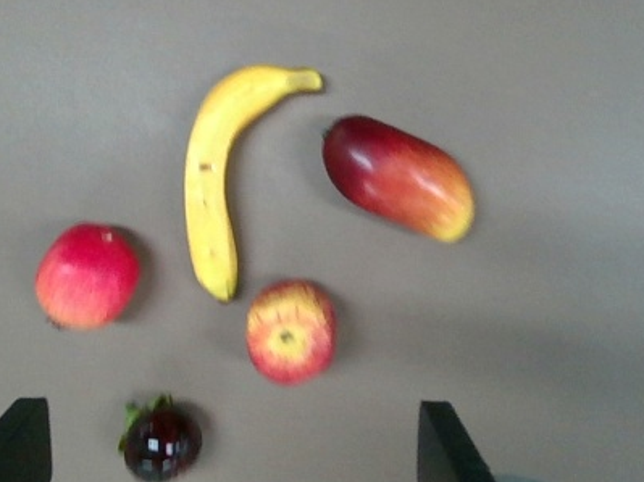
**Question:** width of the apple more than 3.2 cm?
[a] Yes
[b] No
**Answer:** a

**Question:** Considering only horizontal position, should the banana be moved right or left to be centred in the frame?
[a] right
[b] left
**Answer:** a

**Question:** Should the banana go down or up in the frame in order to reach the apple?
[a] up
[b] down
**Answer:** b

